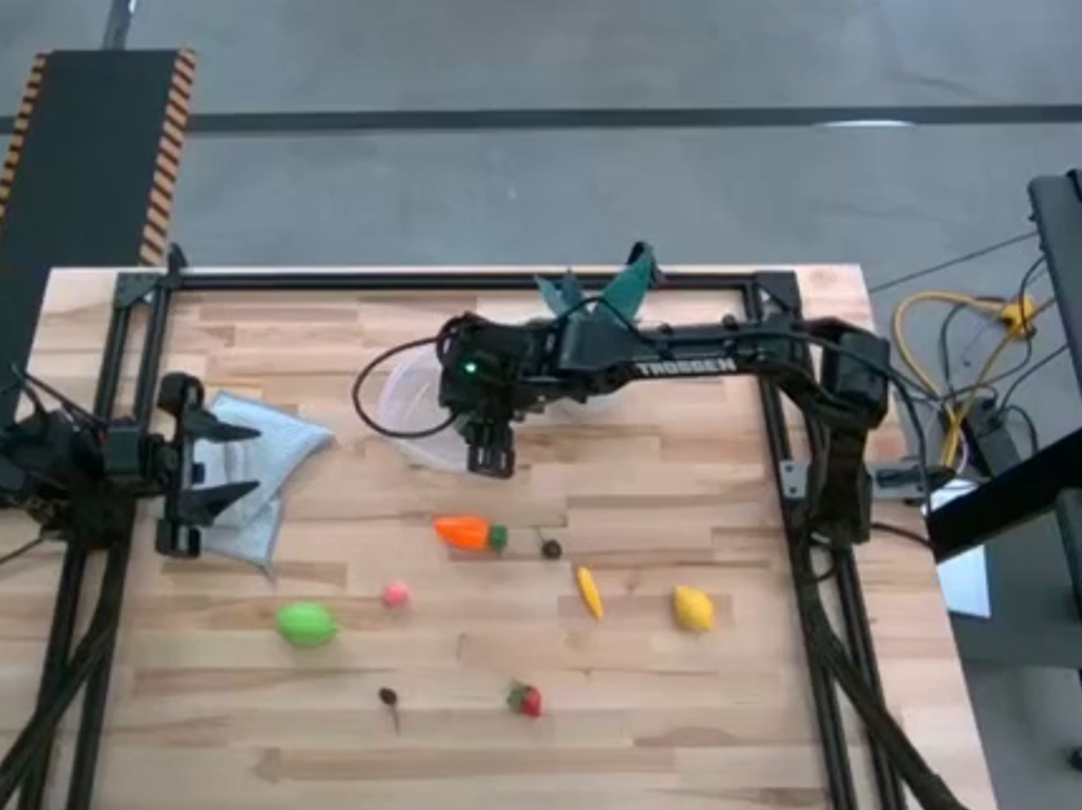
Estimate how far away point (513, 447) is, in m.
0.94
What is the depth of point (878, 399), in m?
0.69
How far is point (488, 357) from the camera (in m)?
0.82
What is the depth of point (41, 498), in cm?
80.6
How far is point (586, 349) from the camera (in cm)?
78.5
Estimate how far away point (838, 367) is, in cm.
70.8
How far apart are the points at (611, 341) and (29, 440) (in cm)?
56.4
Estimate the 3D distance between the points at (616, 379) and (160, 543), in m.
0.47
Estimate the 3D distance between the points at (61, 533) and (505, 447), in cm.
51.6
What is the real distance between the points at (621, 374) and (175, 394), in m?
0.45
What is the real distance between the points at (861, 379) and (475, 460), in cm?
40.2
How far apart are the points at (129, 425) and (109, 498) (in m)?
0.10
